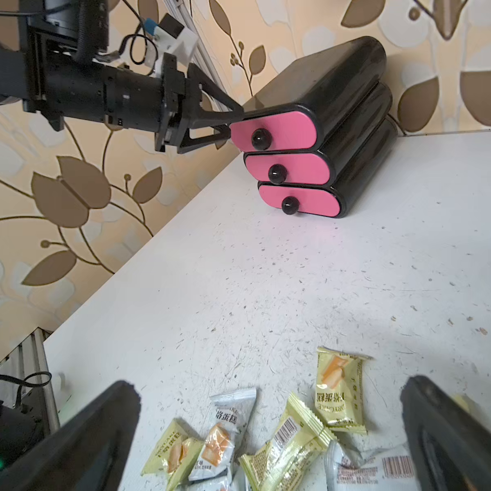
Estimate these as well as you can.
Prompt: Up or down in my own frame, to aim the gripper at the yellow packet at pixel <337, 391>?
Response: It's down in the gripper's frame.

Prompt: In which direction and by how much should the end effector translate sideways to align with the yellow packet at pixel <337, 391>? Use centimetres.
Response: Close to 6.8 cm right.

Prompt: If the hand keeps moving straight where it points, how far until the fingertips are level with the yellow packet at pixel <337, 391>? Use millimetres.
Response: That'd be 111 mm.

